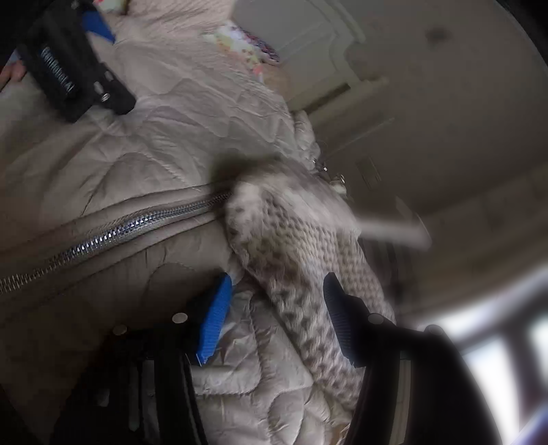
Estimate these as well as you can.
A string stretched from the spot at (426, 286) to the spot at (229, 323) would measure 725 millimetres.
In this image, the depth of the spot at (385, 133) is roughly 909 millimetres.
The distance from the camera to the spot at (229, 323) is 99 millimetres.
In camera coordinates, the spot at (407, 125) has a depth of 846 millimetres.
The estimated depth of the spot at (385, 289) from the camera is 668 millimetres.
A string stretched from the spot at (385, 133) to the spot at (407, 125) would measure 134 millimetres.
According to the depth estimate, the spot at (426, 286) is 566 millimetres from the camera.
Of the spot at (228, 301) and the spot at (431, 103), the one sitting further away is the spot at (431, 103).
